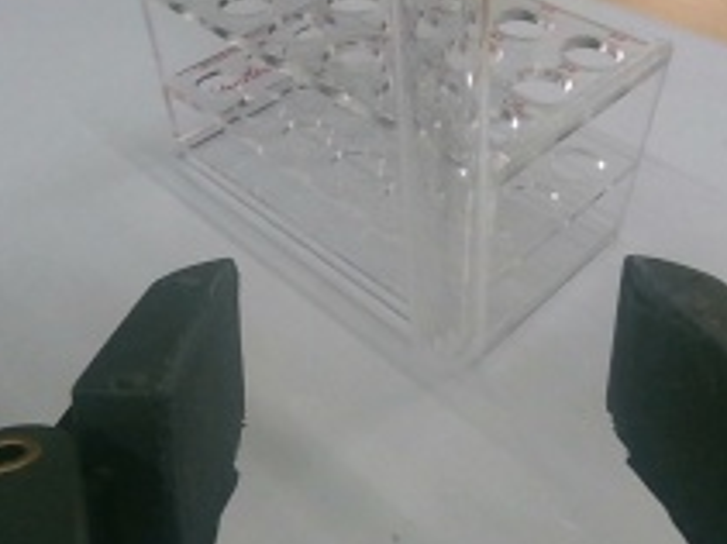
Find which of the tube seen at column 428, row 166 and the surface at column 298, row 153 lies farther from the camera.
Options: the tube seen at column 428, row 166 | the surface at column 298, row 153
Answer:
the surface at column 298, row 153
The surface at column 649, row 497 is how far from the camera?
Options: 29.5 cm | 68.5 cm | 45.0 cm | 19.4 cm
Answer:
19.4 cm
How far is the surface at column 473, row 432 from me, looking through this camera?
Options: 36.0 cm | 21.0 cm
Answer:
21.0 cm
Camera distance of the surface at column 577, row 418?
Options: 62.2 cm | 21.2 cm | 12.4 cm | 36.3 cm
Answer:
21.2 cm
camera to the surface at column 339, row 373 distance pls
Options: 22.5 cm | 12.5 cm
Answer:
22.5 cm
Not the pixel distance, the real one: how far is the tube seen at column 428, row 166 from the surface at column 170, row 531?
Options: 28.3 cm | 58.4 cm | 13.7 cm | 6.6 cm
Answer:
13.7 cm
